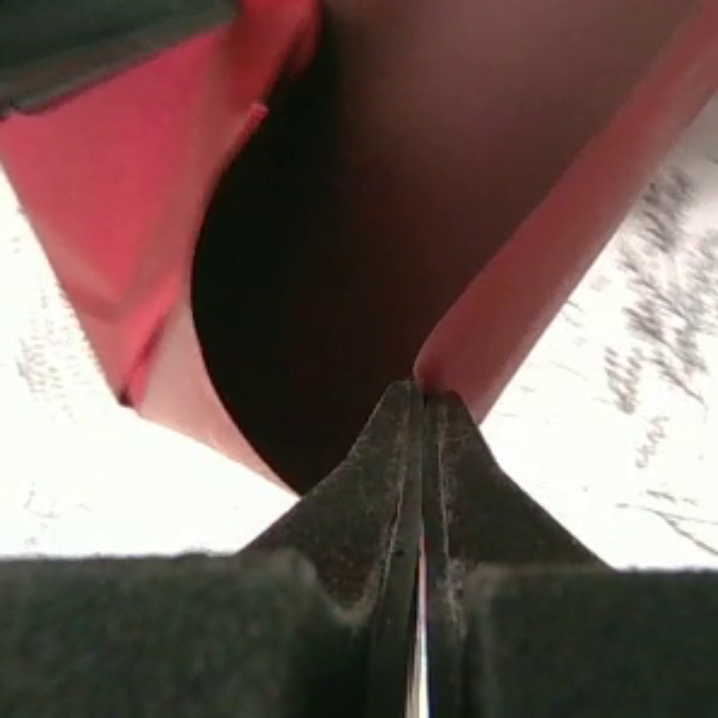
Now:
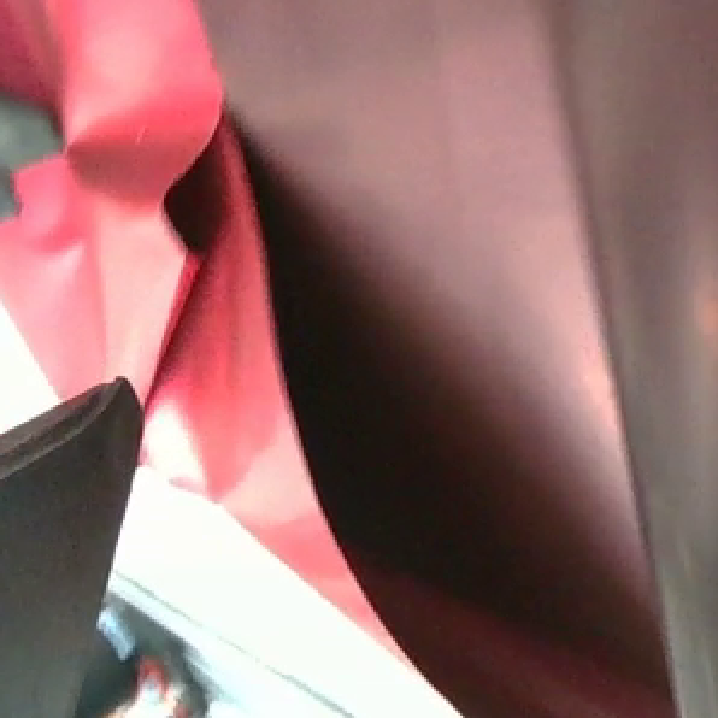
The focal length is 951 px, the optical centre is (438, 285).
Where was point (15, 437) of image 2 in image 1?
on the gripper
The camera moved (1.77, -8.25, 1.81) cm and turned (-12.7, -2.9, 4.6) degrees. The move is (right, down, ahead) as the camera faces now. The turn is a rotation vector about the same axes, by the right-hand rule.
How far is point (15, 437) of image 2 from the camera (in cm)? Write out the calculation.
Same point in image 1: it moves with the camera, so can't triangulate
Depth by eye ≈ 11.7 cm
